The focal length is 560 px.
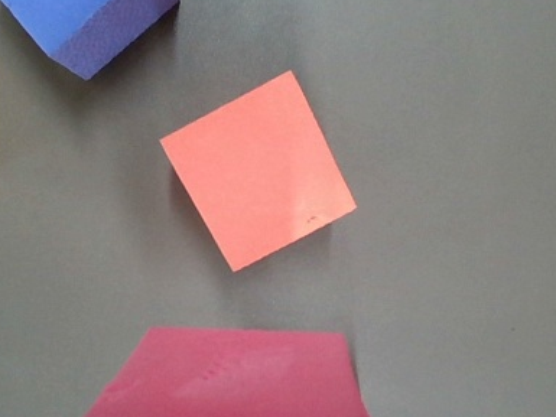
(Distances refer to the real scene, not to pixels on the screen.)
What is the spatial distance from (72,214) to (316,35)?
152 millimetres

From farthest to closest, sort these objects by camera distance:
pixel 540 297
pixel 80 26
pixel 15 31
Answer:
pixel 540 297
pixel 15 31
pixel 80 26

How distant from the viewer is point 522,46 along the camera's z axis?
293 millimetres

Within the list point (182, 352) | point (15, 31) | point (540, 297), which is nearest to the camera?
point (182, 352)

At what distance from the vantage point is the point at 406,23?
288 millimetres

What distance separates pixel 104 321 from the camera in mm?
289

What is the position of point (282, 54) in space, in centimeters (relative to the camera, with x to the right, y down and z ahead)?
(0.2, -7.6, 28.4)

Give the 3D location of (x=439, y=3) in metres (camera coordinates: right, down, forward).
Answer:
(0.081, -0.102, 0.288)

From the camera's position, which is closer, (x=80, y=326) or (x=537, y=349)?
(x=80, y=326)

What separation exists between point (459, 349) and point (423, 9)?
0.595 ft

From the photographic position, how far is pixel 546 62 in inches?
11.62

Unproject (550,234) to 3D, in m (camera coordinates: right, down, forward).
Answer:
(0.148, 0.014, 0.304)

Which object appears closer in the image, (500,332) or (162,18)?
(162,18)

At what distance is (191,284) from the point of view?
291mm

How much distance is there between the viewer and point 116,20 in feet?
0.781

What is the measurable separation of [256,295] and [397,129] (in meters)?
0.113

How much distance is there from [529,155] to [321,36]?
0.126 meters

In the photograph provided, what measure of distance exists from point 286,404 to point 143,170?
0.617 ft

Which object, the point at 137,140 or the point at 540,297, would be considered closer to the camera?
the point at 137,140

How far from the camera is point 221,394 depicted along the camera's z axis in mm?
124

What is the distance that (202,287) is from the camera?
29.2cm

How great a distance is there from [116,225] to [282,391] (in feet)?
0.599

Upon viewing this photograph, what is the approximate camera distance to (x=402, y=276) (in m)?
0.300
